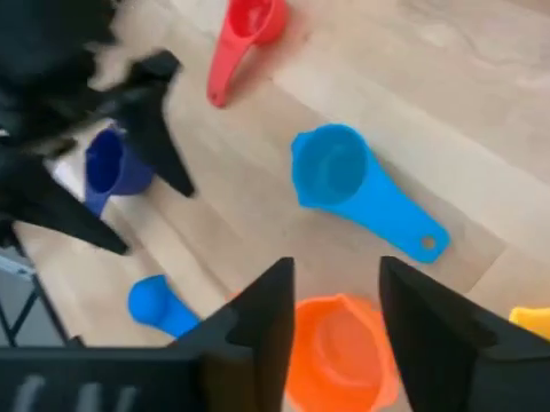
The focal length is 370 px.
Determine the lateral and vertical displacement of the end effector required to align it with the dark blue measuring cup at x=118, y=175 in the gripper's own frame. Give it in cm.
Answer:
Left 20.6 cm, down 5.1 cm.
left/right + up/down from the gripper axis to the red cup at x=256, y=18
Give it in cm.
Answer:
Left 5.3 cm, up 10.2 cm.
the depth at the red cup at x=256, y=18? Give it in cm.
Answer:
Around 35.8 cm.
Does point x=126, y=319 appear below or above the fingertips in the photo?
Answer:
Below.
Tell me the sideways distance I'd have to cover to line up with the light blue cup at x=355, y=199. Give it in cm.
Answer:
Right 3.0 cm.
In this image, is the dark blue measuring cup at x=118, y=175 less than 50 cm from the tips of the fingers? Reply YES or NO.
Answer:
YES.
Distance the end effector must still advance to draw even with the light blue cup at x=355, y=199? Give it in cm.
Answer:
Around 15.9 cm.
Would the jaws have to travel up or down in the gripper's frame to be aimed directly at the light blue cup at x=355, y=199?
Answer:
Down.
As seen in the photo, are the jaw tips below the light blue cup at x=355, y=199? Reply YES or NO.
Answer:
YES.
